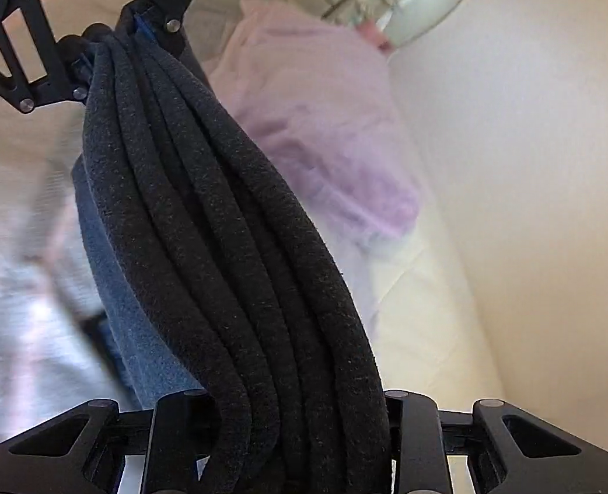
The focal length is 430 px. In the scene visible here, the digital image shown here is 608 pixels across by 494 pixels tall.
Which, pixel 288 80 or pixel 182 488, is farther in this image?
pixel 288 80

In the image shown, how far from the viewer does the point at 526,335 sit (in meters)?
0.886

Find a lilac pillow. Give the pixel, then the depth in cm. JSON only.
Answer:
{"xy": [327, 118], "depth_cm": 80.8}

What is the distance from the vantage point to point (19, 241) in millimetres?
498

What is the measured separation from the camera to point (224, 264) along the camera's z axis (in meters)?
0.097

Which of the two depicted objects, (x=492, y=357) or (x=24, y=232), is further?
(x=492, y=357)

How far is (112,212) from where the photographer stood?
9.2 centimetres

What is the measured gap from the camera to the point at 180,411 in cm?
8.5

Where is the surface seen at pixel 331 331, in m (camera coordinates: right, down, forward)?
(0.006, 0.019, 0.095)

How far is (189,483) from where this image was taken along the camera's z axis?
6.1cm

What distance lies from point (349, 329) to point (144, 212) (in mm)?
53

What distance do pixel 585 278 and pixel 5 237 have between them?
1.101 metres

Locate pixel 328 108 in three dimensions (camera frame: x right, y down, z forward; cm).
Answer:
(4.9, -27.3, 82.7)

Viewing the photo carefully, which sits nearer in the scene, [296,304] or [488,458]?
[488,458]

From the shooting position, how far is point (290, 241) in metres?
0.099

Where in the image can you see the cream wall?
(589, 159)

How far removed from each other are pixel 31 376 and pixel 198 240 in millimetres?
472

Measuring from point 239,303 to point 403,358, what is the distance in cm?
72.5

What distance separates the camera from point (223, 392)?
87mm
